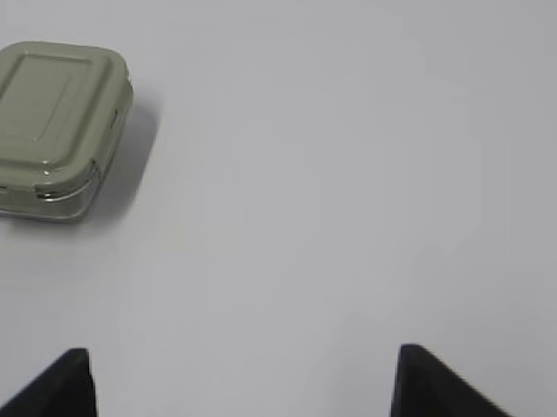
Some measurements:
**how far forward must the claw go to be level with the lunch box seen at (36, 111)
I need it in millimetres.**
307 mm

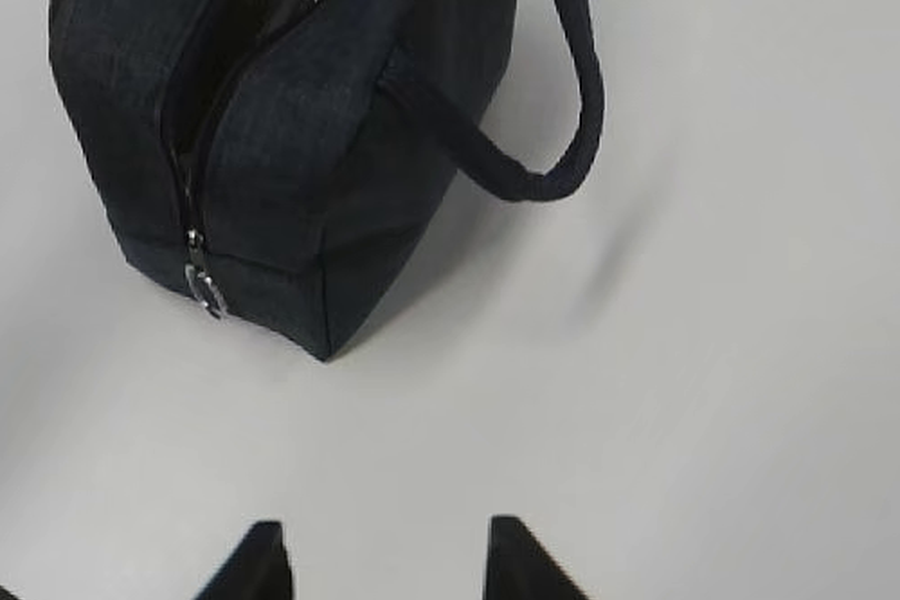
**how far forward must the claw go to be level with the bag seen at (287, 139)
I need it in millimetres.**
222 mm

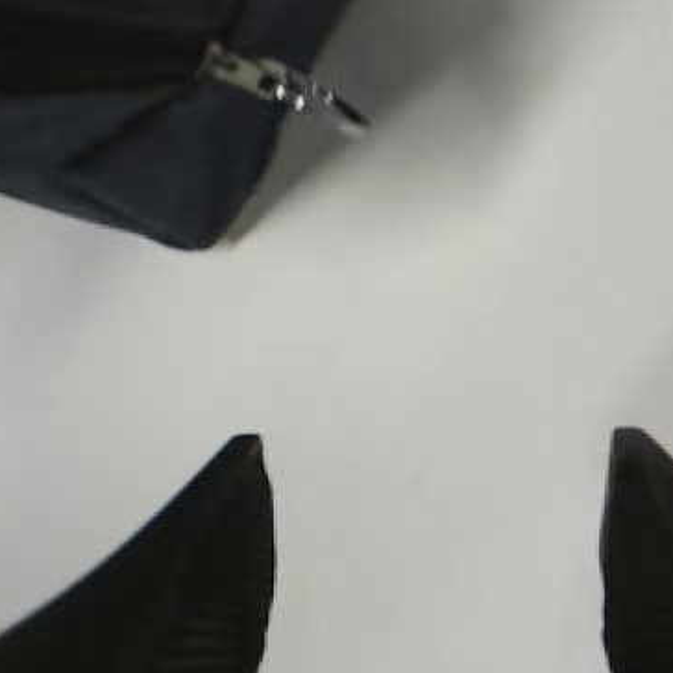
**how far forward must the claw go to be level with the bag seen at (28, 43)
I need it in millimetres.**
38 mm

